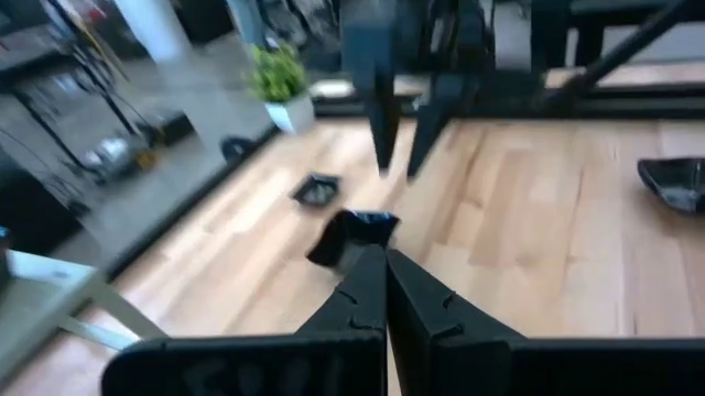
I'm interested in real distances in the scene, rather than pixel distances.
Now find how far the spot at (67, 165) is from the spot at (167, 189).
1.271 m.
Depth estimate for the spot at (63, 329), please.
0.447 m.
How far off is the spot at (123, 206) from whoever took this picture?
2.627 m.
